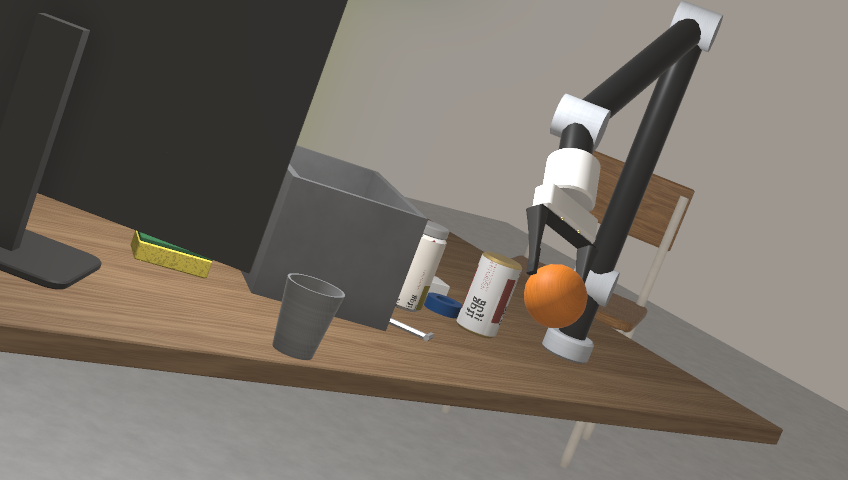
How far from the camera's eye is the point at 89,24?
1.502 meters

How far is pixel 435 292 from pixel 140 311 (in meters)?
0.734

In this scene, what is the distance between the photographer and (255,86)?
4.929 ft

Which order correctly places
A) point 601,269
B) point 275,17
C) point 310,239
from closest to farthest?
1. point 275,17
2. point 310,239
3. point 601,269

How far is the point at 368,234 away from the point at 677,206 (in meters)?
2.363

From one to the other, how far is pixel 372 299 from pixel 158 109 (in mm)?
453

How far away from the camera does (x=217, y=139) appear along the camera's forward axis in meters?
1.514

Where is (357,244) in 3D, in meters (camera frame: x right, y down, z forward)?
(-0.091, 0.006, 1.796)

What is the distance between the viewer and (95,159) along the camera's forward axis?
5.008ft

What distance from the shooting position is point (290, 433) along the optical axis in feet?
10.543

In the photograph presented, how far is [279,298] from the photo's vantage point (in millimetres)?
1787

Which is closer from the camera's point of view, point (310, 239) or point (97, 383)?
point (310, 239)

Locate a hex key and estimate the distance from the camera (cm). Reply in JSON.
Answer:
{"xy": [411, 330], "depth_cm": 187.9}

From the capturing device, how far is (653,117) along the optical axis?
2.019 m

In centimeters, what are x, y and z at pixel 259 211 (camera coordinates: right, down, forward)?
(-19.1, -3.3, 152.4)

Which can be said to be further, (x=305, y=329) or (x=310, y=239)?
(x=310, y=239)

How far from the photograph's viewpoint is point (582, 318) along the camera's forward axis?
2089mm

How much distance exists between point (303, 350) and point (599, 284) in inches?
26.13
